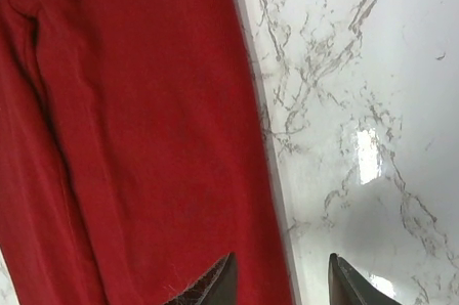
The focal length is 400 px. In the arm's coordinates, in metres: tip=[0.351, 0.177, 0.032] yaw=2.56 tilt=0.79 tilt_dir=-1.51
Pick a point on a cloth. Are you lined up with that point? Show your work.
Cloth: pixel (112, 133)
Where the gripper would land if lowered vertically: (307, 250)
Error right in the picture ≈ -0.106 m
Error up in the picture ≈ 0.045 m
Picture right, in the arm's axes = (cos(yaw), sin(yaw)) = (cos(2.56), sin(2.56)) = (-0.836, 0.549)
Picture up, in the arm's axes = (-sin(yaw), cos(yaw)) = (-0.549, -0.836)
Move = error right * picture right + error up * picture up = -0.106 * (-0.836, 0.549) + 0.045 * (-0.549, -0.836) = (0.064, -0.096) m
Goal = tip + move = (0.351, 0.177) + (0.064, -0.096) = (0.415, 0.081) m
Length of the move = sqrt(0.064^2 + (-0.096)^2) = 0.115 m
Lined up (within 0.02 m)? 0.115 >= 0.02, so no
